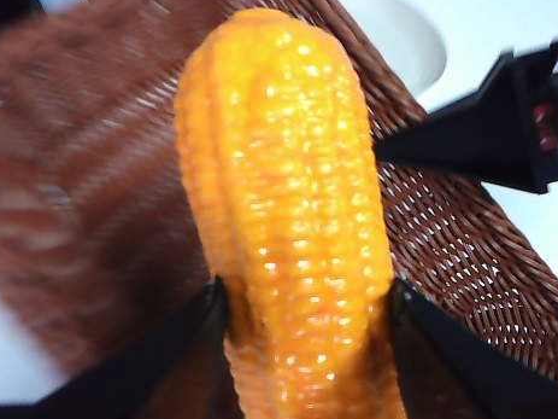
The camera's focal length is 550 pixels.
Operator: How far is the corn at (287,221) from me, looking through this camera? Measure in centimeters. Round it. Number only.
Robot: 12
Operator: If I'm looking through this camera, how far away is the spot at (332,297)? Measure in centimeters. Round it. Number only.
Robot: 12
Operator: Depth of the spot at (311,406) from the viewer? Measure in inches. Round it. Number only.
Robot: 5
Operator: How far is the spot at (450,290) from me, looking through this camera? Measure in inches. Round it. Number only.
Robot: 14
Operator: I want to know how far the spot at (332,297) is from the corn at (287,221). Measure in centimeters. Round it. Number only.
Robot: 2
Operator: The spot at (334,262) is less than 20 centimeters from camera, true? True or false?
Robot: true
